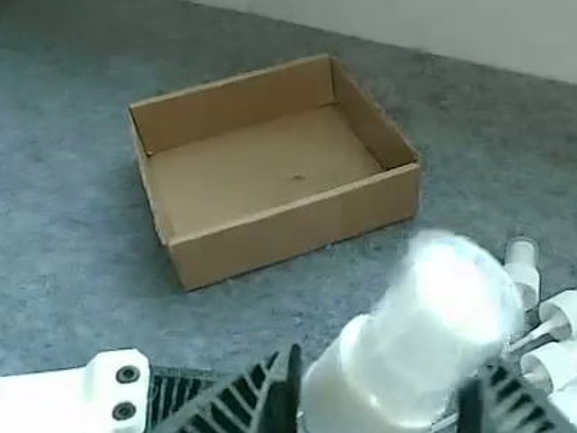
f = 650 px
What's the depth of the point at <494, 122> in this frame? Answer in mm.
461 millimeters
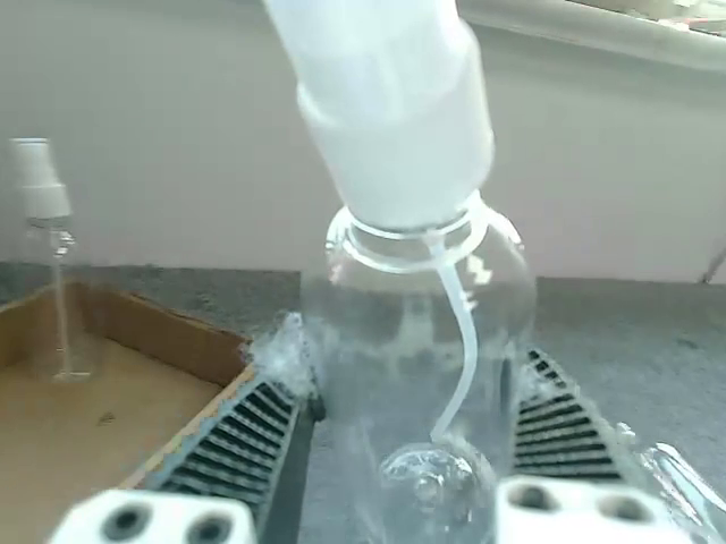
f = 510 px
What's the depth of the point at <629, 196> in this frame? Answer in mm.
556 millimeters
